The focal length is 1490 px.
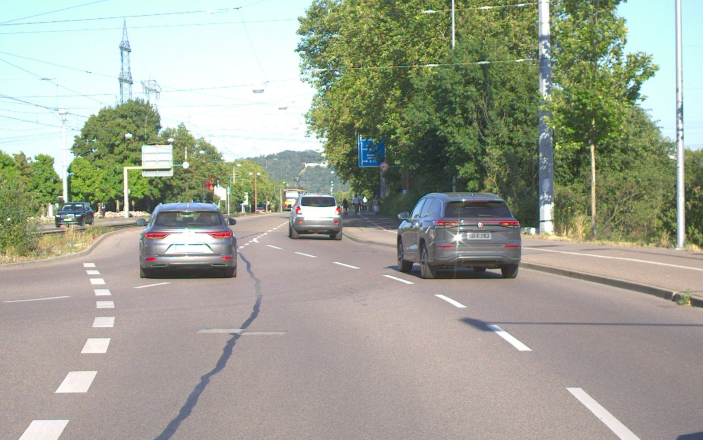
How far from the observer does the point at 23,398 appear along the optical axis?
459 inches

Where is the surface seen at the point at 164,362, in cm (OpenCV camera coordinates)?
(-179, 135, 1423)

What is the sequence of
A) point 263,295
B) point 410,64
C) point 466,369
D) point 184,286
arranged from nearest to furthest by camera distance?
point 466,369 < point 263,295 < point 184,286 < point 410,64

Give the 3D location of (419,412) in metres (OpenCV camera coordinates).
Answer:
(0.49, 1.39, 10.79)

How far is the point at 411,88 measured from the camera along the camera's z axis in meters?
66.0

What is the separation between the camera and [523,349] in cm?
1518

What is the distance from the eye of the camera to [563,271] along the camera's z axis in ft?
100

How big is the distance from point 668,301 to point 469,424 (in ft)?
39.9

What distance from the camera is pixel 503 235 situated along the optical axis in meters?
27.2

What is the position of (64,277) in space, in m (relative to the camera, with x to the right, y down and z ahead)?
(-5.40, 1.08, 27.97)

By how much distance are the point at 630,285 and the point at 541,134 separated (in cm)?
3300

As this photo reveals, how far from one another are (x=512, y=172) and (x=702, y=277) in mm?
33828

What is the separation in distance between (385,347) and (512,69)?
1764 inches

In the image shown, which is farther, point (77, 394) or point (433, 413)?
point (77, 394)

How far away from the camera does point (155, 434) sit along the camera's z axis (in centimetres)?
977

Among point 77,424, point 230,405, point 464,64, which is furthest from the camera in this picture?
point 464,64

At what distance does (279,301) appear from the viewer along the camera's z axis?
22.2m

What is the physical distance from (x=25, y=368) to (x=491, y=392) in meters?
4.48

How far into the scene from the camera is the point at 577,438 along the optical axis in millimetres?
9687

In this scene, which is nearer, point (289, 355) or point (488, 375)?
point (488, 375)

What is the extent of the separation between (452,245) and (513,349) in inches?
457

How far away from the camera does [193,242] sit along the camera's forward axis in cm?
2710

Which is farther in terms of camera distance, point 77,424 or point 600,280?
point 600,280
